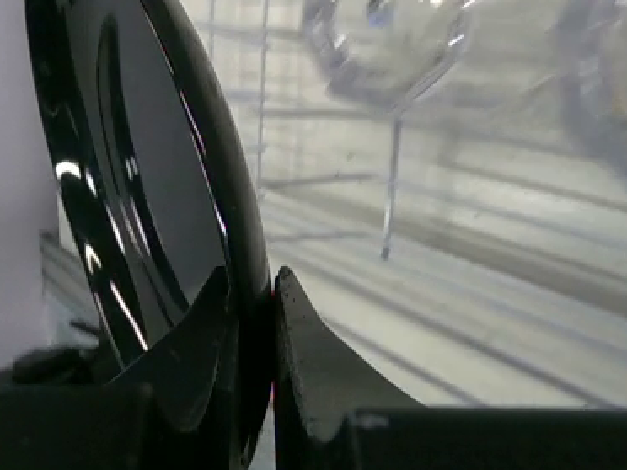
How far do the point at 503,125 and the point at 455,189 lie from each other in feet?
0.134

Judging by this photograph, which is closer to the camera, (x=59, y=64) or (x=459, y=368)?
(x=59, y=64)

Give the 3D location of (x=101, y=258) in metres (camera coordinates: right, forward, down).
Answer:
(-0.074, 0.227, 0.008)

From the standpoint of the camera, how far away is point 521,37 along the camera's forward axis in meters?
0.285

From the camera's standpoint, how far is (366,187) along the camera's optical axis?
1.221ft

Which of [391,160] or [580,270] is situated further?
[391,160]

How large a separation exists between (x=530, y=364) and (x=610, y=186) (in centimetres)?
9.1

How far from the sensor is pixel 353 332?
402 millimetres

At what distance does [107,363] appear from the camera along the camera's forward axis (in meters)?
0.539

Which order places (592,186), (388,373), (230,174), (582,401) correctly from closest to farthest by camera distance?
(230,174), (592,186), (582,401), (388,373)

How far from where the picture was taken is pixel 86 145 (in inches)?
8.50

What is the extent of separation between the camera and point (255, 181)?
0.449 meters

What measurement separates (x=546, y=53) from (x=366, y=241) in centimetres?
14.5

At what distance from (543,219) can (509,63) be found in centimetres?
7.0

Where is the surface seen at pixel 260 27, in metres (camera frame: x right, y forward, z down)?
(-0.034, 0.418, -0.134)

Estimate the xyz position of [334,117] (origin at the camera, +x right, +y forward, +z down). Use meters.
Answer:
(0.012, 0.382, -0.068)

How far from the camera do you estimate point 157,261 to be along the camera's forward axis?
20.7 centimetres

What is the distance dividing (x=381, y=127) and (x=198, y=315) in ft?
0.857

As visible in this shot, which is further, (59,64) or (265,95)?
(265,95)

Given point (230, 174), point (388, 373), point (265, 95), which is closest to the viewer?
point (230, 174)

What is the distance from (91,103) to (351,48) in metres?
0.085

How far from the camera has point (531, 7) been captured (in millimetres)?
279

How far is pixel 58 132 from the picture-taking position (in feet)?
0.726
